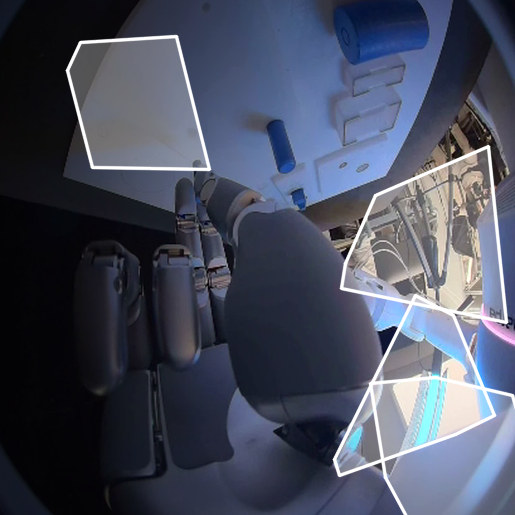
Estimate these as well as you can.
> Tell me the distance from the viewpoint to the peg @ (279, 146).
Roughly 124 mm from the viewpoint.
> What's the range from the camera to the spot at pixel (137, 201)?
The depth is 189 mm.
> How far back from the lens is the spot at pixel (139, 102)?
The depth is 82 mm.
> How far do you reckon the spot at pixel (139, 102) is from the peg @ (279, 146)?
My estimate is 112 mm.
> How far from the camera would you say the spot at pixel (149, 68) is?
I'd estimate 66 mm.
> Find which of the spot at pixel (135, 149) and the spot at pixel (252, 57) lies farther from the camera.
It would be the spot at pixel (135, 149).
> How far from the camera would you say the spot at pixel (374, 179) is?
Depth: 306 mm.
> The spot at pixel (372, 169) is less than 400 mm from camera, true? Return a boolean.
true
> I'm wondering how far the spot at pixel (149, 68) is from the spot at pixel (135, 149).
About 71 mm apart.
